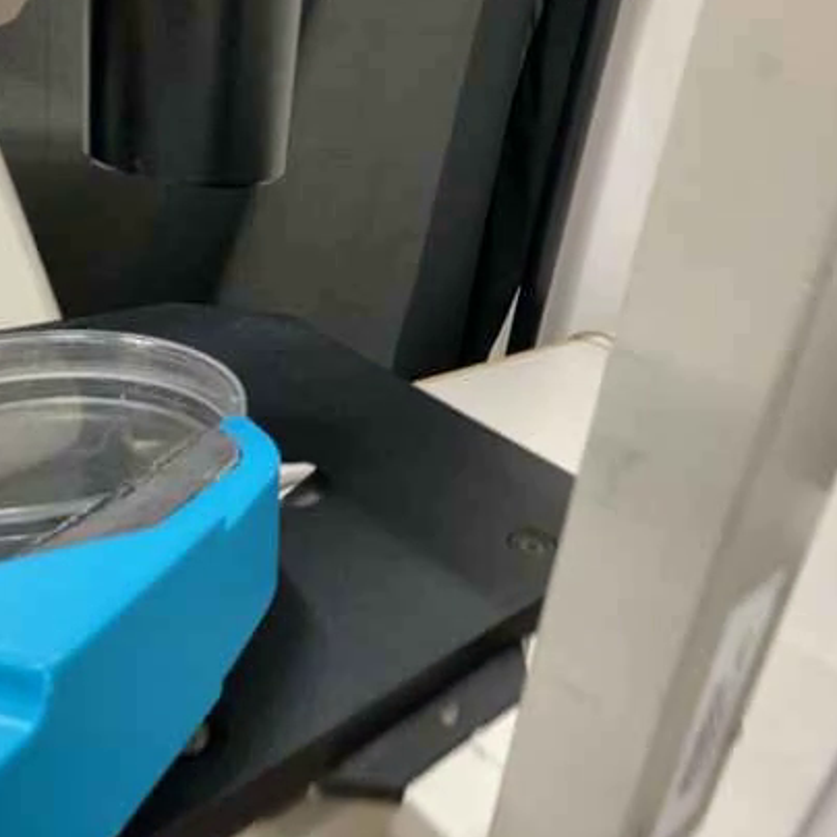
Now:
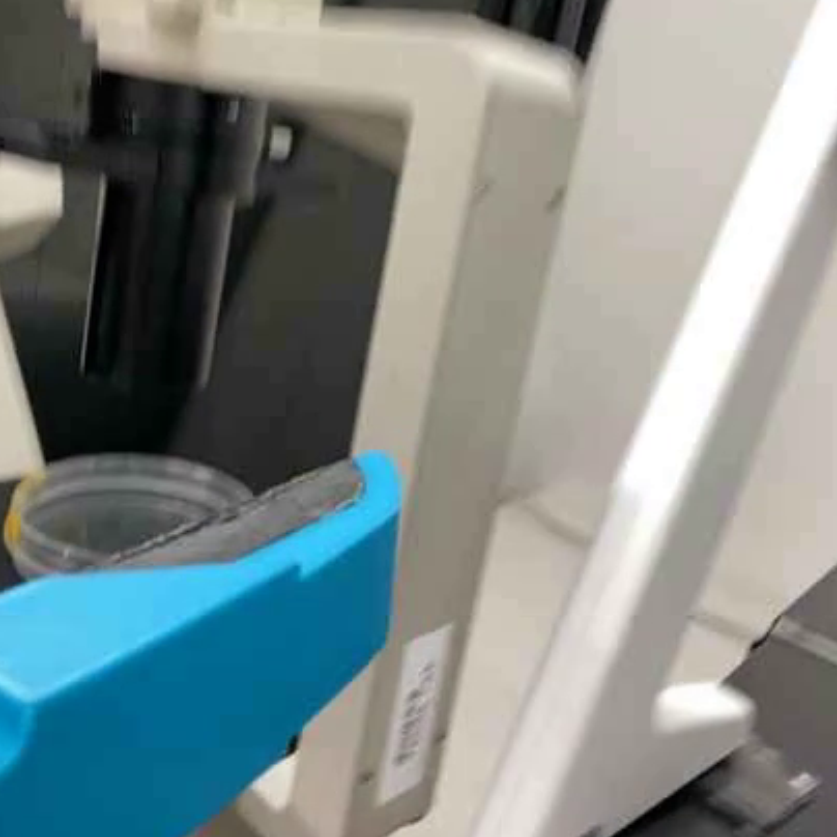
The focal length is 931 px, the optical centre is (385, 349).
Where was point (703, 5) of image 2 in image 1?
out of view
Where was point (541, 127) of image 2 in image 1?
out of view
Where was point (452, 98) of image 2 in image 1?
out of view
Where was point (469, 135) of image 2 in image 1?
out of view
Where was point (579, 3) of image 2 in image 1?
out of view
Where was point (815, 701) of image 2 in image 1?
out of view
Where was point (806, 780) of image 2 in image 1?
out of view
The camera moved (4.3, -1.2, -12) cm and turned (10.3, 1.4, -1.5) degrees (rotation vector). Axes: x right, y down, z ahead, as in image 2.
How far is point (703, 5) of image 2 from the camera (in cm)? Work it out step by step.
Match in image 1: out of view, so can't triangulate
Estimated depth ≈ 96.8 cm
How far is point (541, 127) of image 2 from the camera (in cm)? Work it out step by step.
Match in image 1: out of view, so can't triangulate
Estimated depth ≈ 23.3 cm
